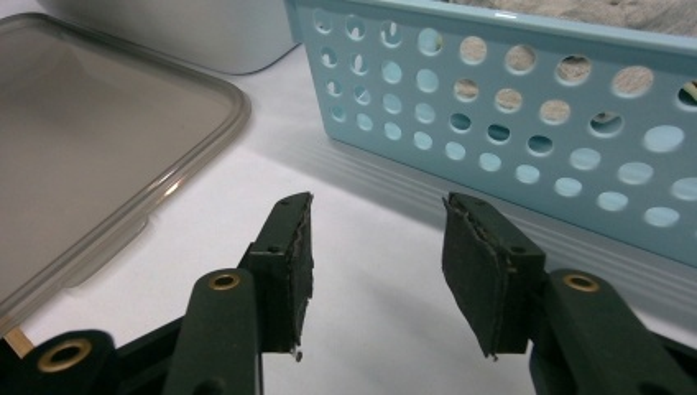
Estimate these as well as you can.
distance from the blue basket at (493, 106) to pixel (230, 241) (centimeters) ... 12.2
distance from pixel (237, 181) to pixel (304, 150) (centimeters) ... 3.9
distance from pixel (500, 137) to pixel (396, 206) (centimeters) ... 5.3
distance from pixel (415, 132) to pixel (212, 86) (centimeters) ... 14.7
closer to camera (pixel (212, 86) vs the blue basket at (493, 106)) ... blue basket at (493, 106)
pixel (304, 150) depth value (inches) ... 7.7
